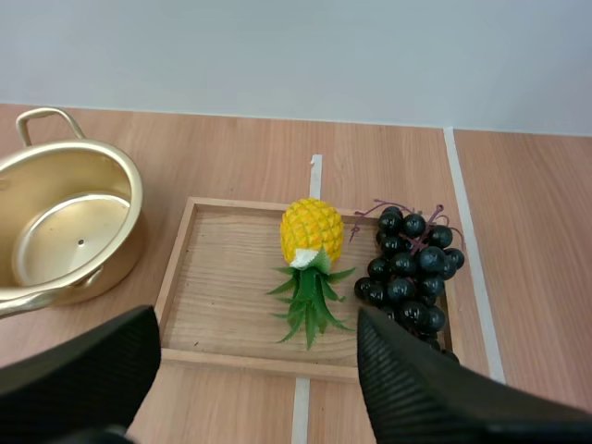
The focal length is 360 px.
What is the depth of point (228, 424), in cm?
28.5
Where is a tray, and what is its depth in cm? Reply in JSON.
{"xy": [222, 287], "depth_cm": 33.7}
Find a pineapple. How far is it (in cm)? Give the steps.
Location: (309, 245)
Edges: (306, 339), (317, 200)
Size in the image = √((317 - 306)² + (339 - 200)²) = 139 px
Actual size ≈ 11.8 cm
Distance from the camera = focal length × actual size / size in the image = 360 × 11.8 / 139 = 30.6 cm
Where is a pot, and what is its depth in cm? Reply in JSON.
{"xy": [66, 231], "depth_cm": 37.0}
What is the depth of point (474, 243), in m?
0.37
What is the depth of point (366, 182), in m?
0.41
